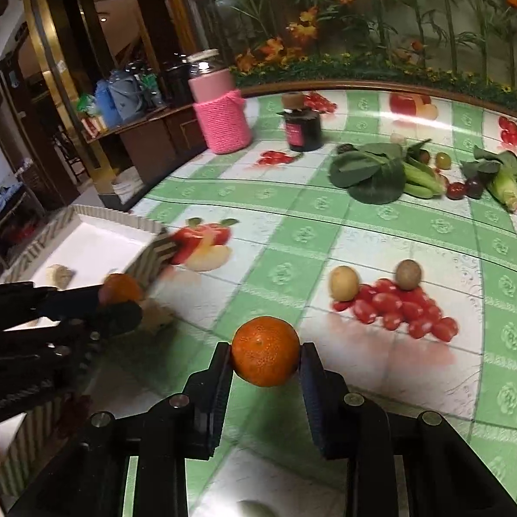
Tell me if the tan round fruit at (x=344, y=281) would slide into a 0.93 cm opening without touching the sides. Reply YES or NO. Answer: NO.
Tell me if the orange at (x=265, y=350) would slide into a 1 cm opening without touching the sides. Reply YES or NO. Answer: NO.
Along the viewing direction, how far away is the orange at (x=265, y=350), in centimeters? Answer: ~10.4 cm.
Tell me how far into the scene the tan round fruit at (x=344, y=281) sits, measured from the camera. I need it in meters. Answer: ~0.174 m.
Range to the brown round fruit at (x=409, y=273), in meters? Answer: ~0.165 m.
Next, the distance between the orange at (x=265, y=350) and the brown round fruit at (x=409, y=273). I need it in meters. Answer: ~0.122 m.
